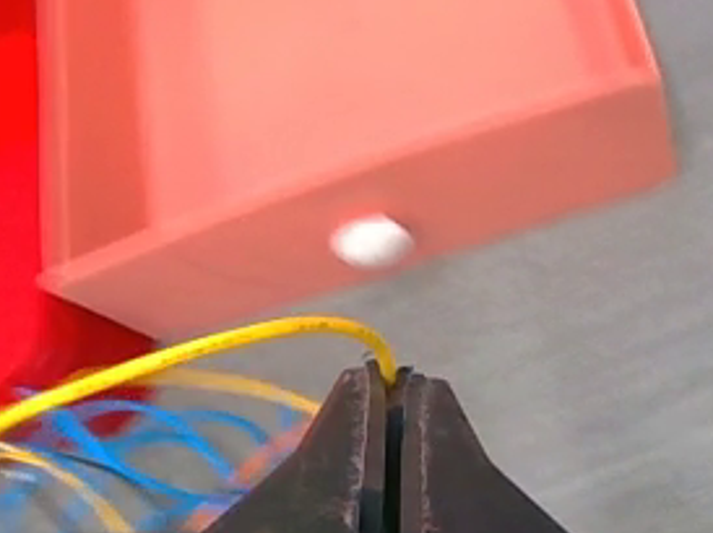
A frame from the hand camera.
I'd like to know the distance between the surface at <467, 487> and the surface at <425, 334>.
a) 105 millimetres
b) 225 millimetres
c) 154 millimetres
b
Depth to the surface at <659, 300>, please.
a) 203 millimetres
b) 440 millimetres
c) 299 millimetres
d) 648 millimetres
c
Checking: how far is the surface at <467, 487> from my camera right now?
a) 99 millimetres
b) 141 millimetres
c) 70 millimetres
a
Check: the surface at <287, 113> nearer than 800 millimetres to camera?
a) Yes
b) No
a
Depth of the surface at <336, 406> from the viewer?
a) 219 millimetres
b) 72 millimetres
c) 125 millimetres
c
